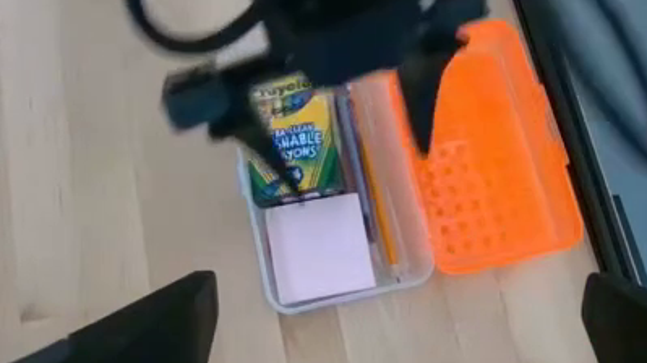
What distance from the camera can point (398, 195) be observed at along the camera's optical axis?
1.437ft

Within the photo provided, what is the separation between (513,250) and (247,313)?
0.235 m

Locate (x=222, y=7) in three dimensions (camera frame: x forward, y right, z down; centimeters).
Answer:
(49.3, -9.1, -15.9)

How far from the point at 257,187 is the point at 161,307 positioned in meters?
0.330

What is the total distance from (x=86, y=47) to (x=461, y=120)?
13.24 inches

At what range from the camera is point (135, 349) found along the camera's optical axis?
2.98 inches

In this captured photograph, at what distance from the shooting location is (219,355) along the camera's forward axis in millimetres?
404

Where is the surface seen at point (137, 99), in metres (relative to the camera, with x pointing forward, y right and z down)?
(0.457, -0.157, -0.069)

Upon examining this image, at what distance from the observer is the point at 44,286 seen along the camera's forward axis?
0.404 m

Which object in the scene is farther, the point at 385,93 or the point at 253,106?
the point at 385,93

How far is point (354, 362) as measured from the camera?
414 millimetres

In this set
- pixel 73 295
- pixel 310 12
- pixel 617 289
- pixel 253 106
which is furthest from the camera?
pixel 73 295

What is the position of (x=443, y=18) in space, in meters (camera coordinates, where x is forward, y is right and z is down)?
(0.279, 0.064, -0.086)

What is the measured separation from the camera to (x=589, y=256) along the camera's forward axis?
0.465 metres

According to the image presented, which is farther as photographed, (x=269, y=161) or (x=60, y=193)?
(x=60, y=193)

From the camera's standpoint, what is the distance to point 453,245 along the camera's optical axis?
0.449 m

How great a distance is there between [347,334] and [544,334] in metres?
0.171

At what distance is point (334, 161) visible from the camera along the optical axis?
412 mm

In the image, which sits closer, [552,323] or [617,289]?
[617,289]

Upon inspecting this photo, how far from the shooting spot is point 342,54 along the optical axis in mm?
243

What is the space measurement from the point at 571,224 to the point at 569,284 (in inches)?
2.17

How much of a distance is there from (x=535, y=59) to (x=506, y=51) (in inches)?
1.49

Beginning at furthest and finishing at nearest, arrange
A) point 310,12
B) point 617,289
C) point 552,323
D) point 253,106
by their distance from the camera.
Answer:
point 552,323
point 253,106
point 310,12
point 617,289
